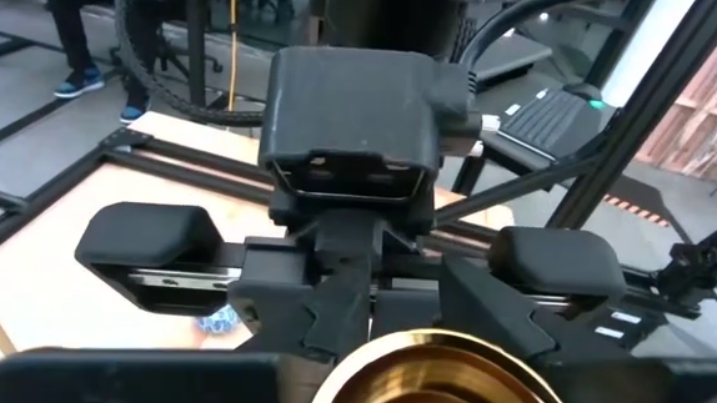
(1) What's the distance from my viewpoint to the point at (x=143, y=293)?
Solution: 152 millimetres or so.
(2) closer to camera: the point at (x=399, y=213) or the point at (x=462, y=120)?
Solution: The point at (x=462, y=120) is nearer the lens.
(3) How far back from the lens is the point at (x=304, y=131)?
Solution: Somewhere near 111 millimetres.
